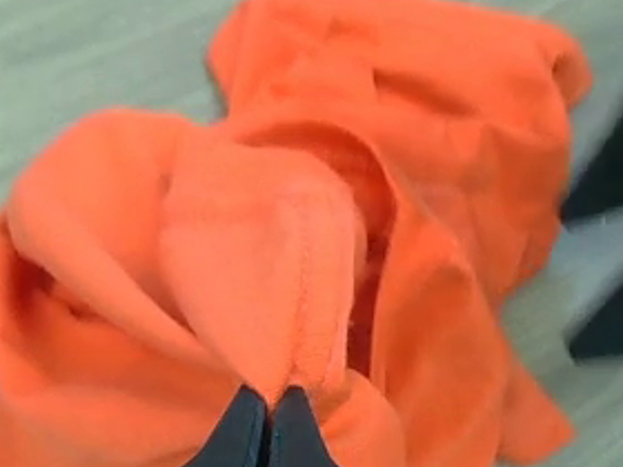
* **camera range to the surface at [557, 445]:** 35.6 centimetres.
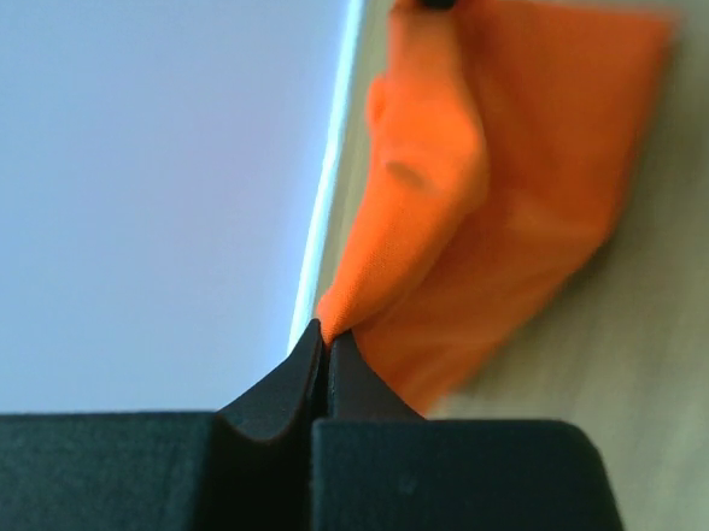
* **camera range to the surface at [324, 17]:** 51.2 centimetres.
